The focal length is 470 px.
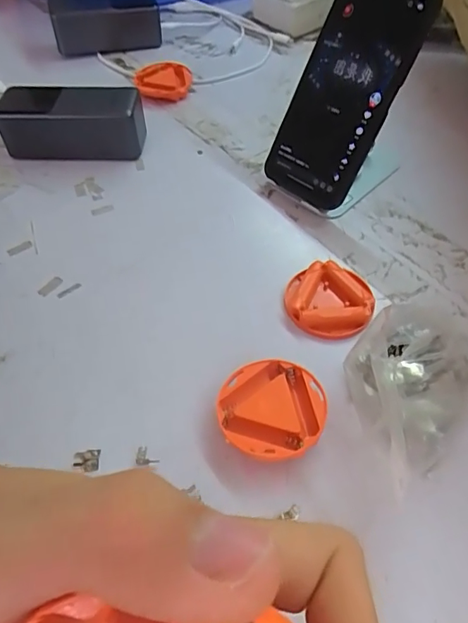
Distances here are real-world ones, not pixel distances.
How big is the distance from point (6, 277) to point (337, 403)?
0.270 meters

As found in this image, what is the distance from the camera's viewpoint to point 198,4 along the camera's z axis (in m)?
0.646

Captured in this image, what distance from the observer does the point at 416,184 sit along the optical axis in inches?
17.59

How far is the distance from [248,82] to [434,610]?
552mm

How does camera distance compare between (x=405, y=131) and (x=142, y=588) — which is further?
(x=405, y=131)

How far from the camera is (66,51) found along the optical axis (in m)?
0.581

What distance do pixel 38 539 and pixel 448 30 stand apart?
0.731 m

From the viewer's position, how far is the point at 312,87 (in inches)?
15.46

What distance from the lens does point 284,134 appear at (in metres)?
0.414

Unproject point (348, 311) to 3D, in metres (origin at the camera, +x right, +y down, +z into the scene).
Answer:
(0.082, -0.001, 0.338)

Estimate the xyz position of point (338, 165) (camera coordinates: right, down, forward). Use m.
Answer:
(0.086, -0.121, 0.383)

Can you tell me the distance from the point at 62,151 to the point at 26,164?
0.124 ft

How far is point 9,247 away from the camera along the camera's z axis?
392 mm

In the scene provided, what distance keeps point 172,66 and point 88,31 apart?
11.0cm

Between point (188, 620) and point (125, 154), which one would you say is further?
point (125, 154)

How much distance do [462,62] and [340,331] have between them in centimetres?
45.3

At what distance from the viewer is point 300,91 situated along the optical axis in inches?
15.90

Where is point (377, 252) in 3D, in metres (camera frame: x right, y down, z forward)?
(0.117, -0.049, 0.384)

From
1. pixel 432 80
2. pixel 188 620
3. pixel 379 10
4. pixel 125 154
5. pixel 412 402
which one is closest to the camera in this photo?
pixel 188 620

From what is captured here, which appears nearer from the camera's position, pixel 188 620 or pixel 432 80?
pixel 188 620

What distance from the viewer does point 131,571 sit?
2.68 inches

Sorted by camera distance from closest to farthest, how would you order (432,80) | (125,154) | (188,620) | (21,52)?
1. (188,620)
2. (125,154)
3. (432,80)
4. (21,52)

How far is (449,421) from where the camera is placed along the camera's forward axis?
28.0cm
